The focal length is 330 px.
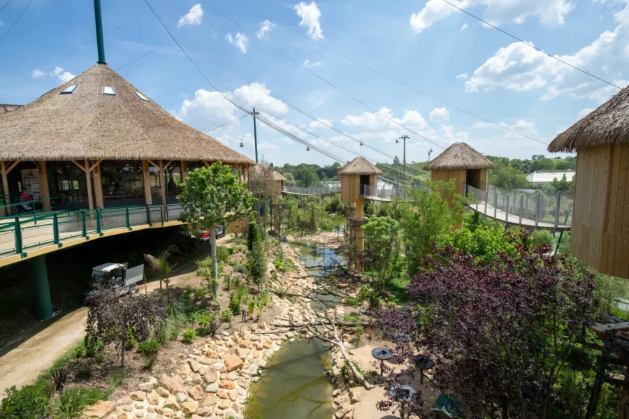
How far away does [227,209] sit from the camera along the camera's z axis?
12.9 meters

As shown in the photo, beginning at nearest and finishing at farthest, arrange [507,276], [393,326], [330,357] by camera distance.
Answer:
1. [507,276]
2. [393,326]
3. [330,357]

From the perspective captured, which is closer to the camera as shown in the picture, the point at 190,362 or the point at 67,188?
the point at 190,362

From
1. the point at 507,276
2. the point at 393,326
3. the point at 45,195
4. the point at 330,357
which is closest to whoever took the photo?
the point at 507,276

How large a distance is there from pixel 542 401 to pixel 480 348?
60.9 inches

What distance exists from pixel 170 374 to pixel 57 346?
3.46 metres

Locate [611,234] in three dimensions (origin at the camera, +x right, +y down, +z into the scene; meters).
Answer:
(5.80, 0.49, 6.46)

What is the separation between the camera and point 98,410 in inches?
287

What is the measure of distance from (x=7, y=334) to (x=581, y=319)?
1476 centimetres

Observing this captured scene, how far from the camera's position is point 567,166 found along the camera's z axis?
72.3 m

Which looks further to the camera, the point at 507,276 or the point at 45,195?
the point at 45,195

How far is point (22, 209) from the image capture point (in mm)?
15016

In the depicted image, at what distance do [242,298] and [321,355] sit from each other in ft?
13.8

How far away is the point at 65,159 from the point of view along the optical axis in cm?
1307

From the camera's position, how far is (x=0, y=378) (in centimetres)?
810

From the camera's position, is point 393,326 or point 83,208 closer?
point 393,326

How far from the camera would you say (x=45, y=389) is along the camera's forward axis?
24.3 feet

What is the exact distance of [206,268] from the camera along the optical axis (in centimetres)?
1522

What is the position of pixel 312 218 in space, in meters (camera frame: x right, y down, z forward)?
(-0.18, 0.90, 33.88)

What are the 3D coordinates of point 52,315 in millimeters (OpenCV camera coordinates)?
(-9050, 3675, 11398)

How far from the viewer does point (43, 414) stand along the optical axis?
6.39 meters

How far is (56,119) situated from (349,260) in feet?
56.2

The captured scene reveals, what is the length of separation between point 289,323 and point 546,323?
9695mm
